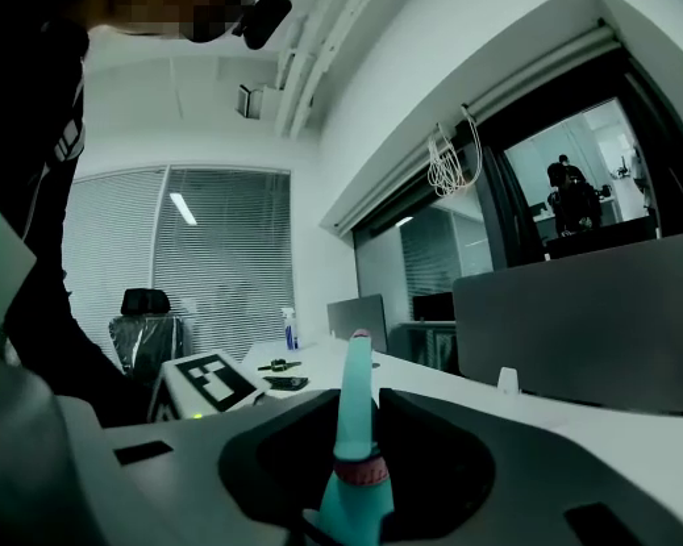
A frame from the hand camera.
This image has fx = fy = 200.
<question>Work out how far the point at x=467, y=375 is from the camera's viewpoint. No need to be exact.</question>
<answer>Roughly 37 centimetres.</answer>
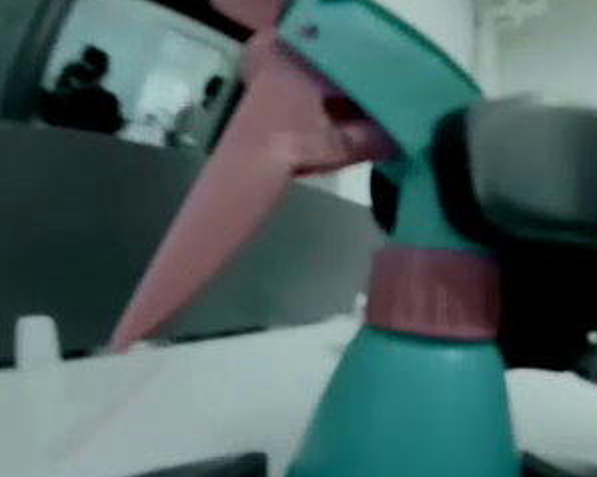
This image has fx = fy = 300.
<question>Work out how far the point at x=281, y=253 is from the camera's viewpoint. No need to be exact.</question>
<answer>Roughly 49 centimetres.</answer>
